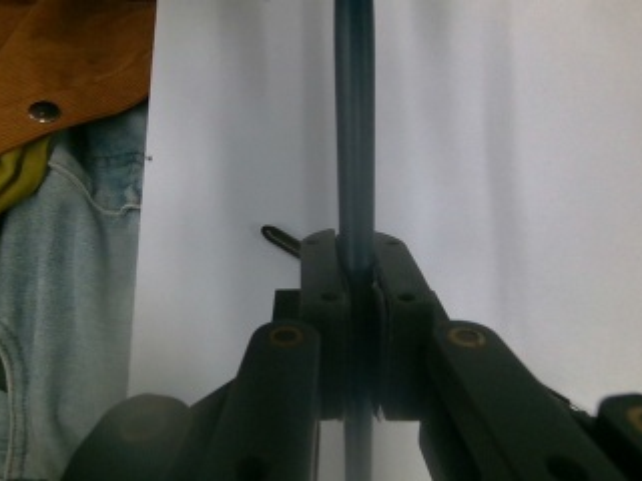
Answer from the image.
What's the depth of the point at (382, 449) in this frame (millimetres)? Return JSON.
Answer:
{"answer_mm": 139}
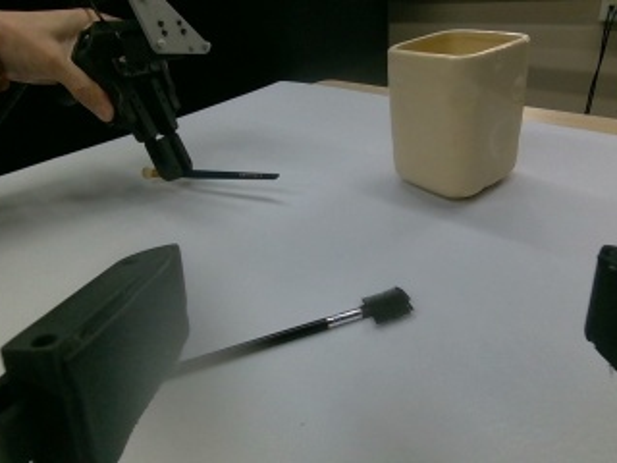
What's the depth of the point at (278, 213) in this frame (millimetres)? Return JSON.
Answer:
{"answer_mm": 351}
